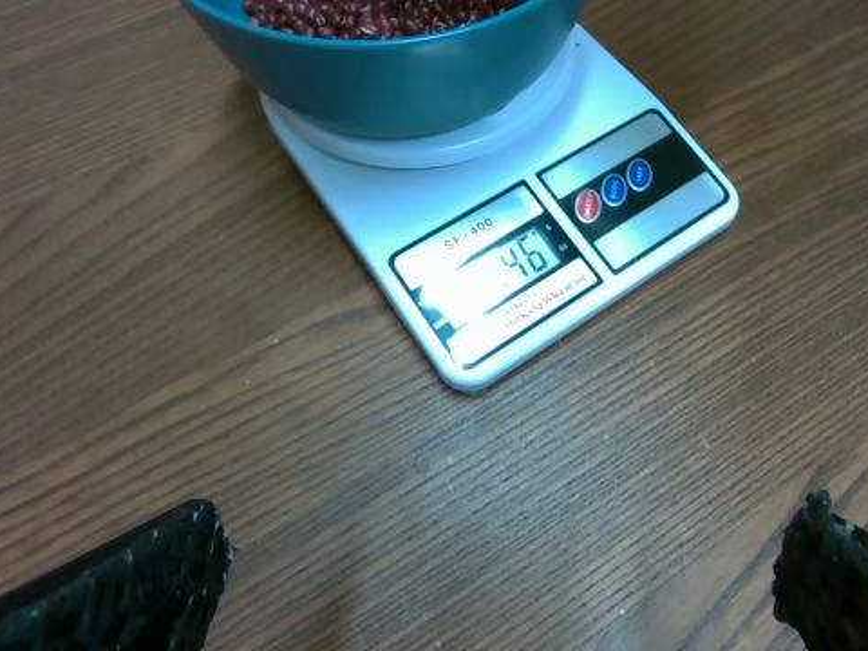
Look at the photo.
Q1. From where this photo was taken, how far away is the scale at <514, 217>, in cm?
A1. 24

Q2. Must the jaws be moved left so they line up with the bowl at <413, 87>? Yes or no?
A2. yes

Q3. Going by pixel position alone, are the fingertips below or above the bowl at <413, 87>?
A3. below

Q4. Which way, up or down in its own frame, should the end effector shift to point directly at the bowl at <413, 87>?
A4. up

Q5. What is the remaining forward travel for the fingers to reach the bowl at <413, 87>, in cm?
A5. 13

